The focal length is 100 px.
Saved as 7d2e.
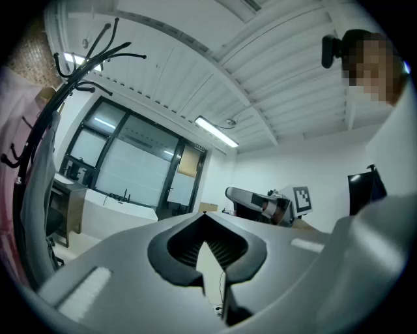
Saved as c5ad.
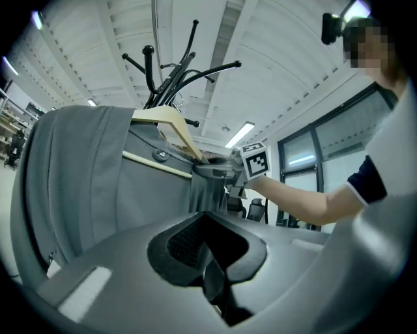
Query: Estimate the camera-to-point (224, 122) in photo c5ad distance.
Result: 2.45 m
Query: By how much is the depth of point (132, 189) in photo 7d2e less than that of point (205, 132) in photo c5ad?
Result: 0.81 m
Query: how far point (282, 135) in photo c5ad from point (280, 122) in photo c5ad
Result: 0.34 m
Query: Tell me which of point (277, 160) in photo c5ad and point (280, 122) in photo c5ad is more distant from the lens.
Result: point (277, 160) in photo c5ad
